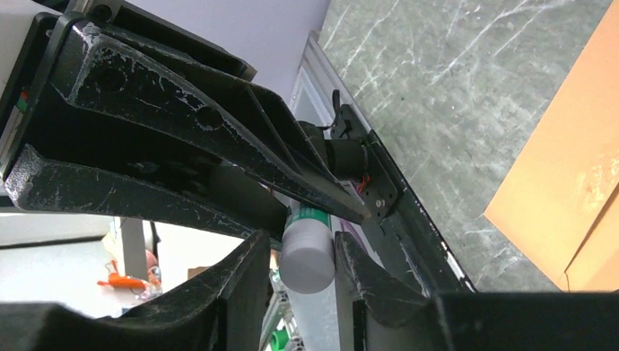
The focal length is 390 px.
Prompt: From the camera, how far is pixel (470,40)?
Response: 41.1 centimetres

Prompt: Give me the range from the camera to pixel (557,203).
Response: 32.6 centimetres

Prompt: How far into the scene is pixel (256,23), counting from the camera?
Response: 70.2 centimetres

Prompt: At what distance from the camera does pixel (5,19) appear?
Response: 11.2 centimetres

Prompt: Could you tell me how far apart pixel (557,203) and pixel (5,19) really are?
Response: 37.3 centimetres

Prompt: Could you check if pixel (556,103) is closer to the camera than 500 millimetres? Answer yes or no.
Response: yes

